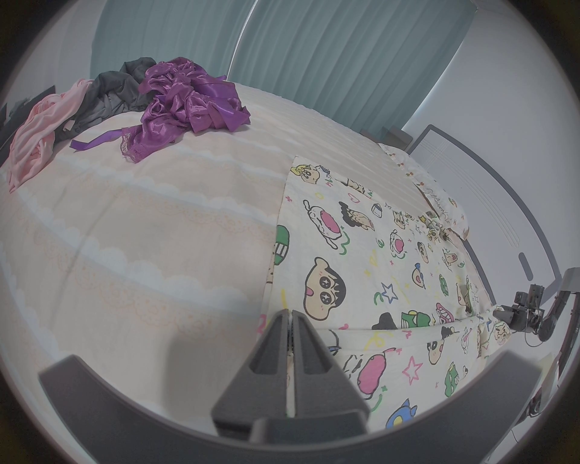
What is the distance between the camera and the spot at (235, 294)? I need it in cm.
Somewhere near 9.2 cm.
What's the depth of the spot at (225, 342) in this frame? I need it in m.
I'd say 0.072 m.
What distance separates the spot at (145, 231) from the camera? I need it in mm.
About 90 mm.
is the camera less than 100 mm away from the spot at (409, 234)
No.
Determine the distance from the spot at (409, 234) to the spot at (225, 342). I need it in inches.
About 12.5 in apart.
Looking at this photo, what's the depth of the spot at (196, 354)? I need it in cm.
Its depth is about 6.3 cm.
